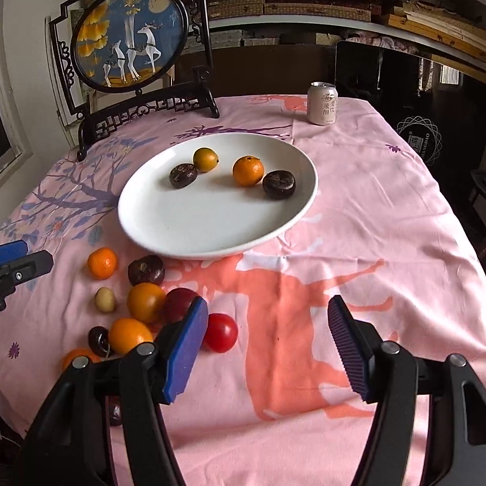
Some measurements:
Before I do anything, I need to know how wide the tangerine at pixel x=247, y=168 is.
1: 0.027 metres
2: 0.041 metres
Answer: 2
Say which is more distant from the camera: the drink can or the white plate.
1: the drink can
2: the white plate
Answer: 1
what is distance between the tangerine at pixel x=247, y=168 and the drink can at pixel x=322, y=95
1: 0.416 metres
2: 0.282 metres
3: 0.190 metres
Answer: 2
How far is the tangerine at pixel x=247, y=168 from me, looking through this camera?
1: 0.585 metres
2: 0.297 metres
Answer: 2
